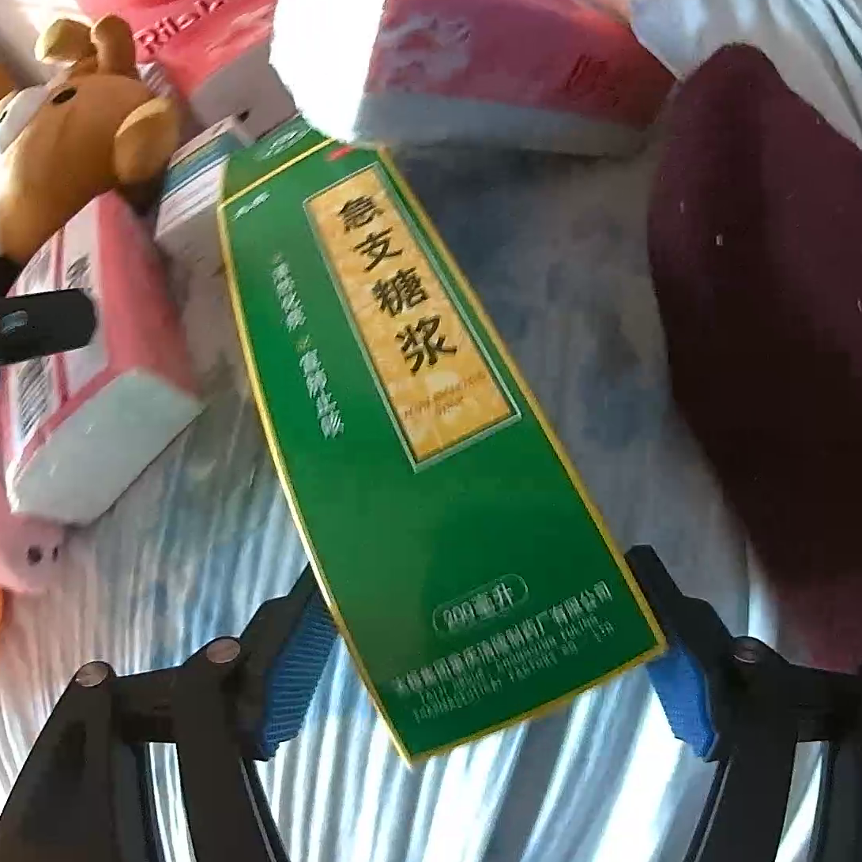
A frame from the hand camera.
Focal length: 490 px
What does the green syrup box measure across?
2.2 inches
I want to know how far the green syrup box is from the camera.
3.9 inches
